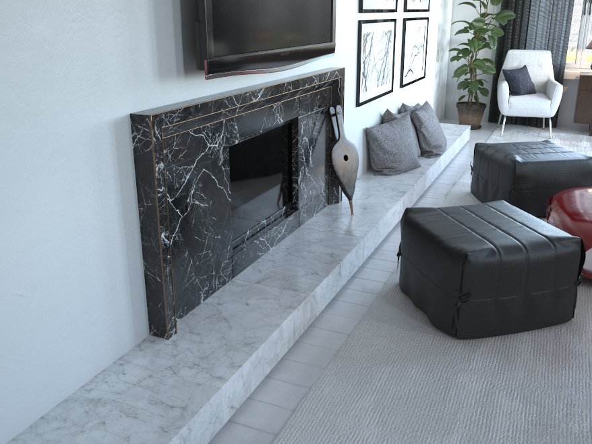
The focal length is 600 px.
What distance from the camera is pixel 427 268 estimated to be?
2.42m

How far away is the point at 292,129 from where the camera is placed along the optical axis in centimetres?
291

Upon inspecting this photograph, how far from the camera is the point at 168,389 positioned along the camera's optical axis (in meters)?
1.79

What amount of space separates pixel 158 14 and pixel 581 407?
1.85m

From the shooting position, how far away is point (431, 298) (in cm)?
241

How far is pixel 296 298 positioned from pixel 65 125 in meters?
1.11

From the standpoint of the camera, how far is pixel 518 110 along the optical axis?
584cm

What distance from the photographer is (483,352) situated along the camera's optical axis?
7.34ft

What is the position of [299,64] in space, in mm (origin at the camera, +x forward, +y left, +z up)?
(2604, -16, 693)

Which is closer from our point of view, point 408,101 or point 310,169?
point 310,169

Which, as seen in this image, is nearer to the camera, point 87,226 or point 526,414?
point 87,226

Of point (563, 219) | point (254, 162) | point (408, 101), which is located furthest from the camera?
point (408, 101)

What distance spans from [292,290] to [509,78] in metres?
4.51

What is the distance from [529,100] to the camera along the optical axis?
5794 mm

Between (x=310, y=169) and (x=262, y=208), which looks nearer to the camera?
(x=262, y=208)

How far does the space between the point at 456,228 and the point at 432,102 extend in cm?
364

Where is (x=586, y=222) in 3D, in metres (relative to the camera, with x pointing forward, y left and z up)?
(2.74, -1.35, 0.00)

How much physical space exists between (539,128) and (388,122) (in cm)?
304

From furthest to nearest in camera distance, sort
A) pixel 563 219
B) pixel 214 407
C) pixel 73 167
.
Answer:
pixel 563 219 → pixel 214 407 → pixel 73 167

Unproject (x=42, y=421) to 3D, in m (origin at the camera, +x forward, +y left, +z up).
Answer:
(1.66, 0.69, -0.54)

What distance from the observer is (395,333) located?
2.37 meters

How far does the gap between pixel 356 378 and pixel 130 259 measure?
868 millimetres

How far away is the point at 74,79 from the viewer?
1605mm
